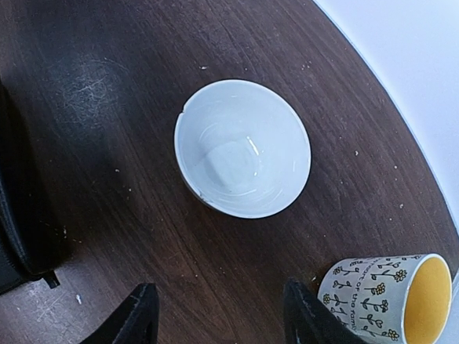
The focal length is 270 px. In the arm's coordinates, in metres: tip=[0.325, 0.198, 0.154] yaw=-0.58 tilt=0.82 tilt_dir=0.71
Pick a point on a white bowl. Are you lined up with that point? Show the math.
White bowl: pixel (243, 148)
Going straight down, the gripper lands at: (175, 271)
Error right in the image ≈ 0.063 m
Error up in the image ≈ 0.118 m
Image right, in the arm's axes = (cos(yaw), sin(yaw)) = (cos(-0.58), sin(-0.58)) = (0.836, -0.548)
Image up, in the arm's axes = (-sin(yaw), cos(yaw)) = (0.548, 0.836)
Move = error right · image right + error up · image up = 0.063 · (0.836, -0.548) + 0.118 · (0.548, 0.836) = (0.117, 0.064) m
Goal = tip + move = (0.325, 0.198) + (0.117, 0.064) = (0.442, 0.262) m
Distance to move = √(0.117² + 0.064²) = 0.133 m
Lined up (within 0.02 m)? 0.133 ≥ 0.02, so no
